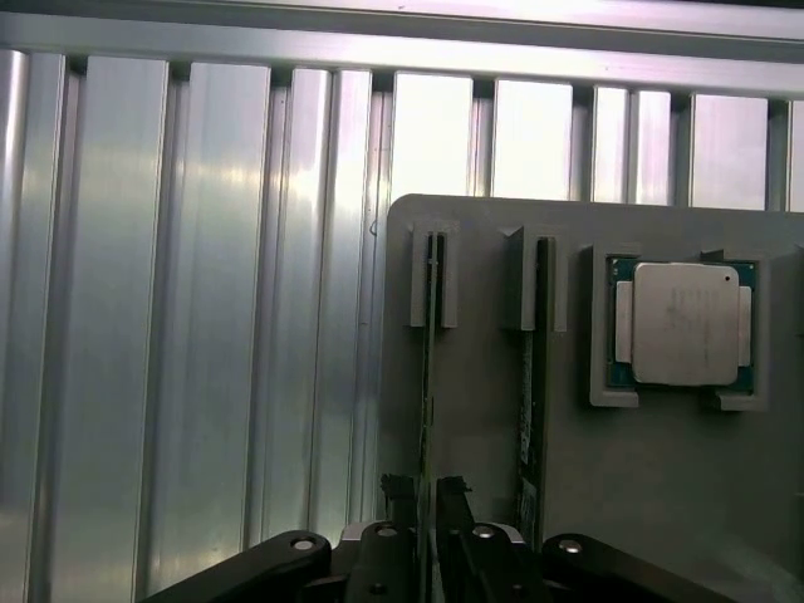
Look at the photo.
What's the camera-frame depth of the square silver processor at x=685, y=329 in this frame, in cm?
17.2 centimeters
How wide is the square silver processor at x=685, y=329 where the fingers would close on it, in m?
0.038 meters
